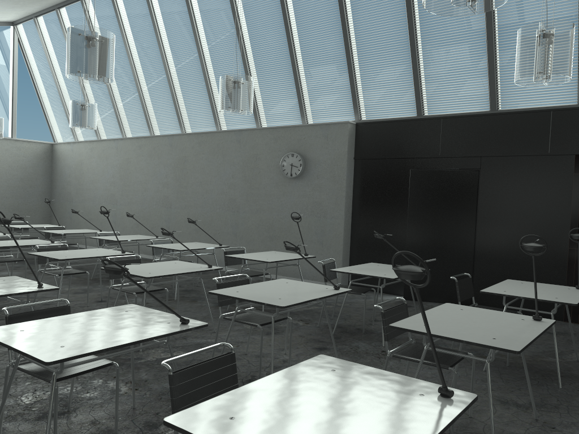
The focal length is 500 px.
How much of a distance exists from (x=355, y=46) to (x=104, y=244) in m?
4.78

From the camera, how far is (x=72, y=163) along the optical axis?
12.1 m

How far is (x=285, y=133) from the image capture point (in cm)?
819

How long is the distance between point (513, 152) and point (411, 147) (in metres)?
1.35

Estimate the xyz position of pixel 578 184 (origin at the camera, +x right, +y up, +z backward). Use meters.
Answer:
(3.36, 0.38, -5.84)

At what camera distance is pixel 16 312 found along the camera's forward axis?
5459mm

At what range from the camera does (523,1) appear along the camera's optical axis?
5.87 m

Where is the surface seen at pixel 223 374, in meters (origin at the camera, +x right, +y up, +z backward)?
(-0.29, -0.68, -2.17)

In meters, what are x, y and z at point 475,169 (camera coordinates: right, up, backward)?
(2.44, 0.63, -6.59)

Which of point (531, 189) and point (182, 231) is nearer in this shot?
point (531, 189)

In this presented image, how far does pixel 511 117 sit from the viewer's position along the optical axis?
248 inches

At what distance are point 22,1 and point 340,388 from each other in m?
11.2

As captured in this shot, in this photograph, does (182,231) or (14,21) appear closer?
(182,231)

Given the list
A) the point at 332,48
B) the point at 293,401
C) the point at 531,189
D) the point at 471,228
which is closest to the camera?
the point at 293,401

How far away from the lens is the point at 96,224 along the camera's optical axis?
1150 cm

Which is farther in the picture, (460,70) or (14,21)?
(14,21)

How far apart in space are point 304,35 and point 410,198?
3012mm

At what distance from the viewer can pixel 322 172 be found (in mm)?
7754

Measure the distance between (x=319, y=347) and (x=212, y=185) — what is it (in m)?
5.21

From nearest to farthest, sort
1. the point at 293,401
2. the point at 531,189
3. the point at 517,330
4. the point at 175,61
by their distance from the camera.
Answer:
the point at 293,401
the point at 517,330
the point at 531,189
the point at 175,61

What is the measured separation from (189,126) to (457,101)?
5.29 meters

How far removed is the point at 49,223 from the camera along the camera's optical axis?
12725 mm

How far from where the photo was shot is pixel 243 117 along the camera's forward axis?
29.4 feet
